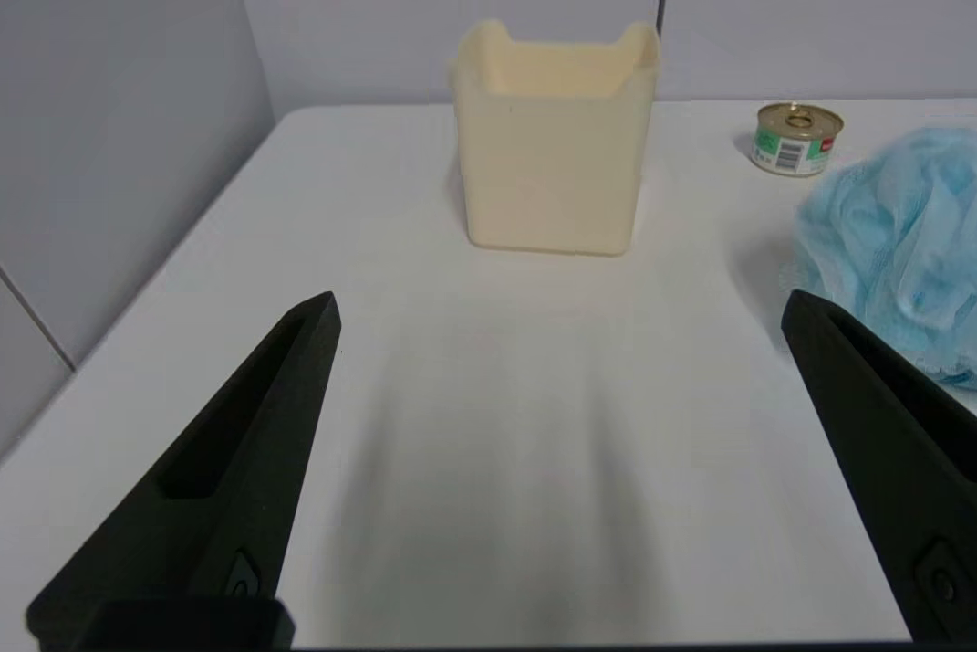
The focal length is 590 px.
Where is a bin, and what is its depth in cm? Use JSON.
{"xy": [555, 99], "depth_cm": 31.6}
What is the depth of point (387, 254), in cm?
40.0
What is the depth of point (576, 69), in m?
0.39
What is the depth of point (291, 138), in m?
0.55
